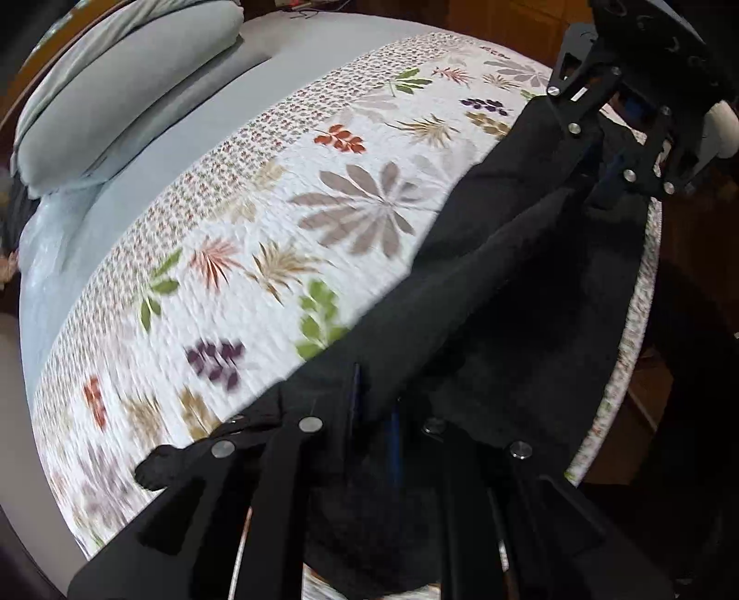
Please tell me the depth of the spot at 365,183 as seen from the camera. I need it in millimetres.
Around 381mm.
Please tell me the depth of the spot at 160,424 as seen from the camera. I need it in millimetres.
Around 264mm.
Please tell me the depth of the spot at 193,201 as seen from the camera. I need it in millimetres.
Around 409mm.
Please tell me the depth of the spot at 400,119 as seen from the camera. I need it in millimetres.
Around 423mm.
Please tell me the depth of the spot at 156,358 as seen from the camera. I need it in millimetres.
Around 301mm.
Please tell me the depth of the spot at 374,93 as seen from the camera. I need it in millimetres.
Around 461mm.
